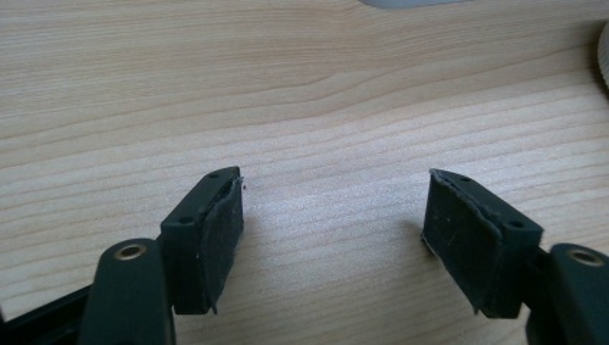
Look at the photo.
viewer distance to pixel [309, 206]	112 millimeters
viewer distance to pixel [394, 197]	114 millimeters
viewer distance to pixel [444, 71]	146 millimeters
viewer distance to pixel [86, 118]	131 millimeters
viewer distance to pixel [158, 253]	63 millimeters
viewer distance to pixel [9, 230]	106 millimeters
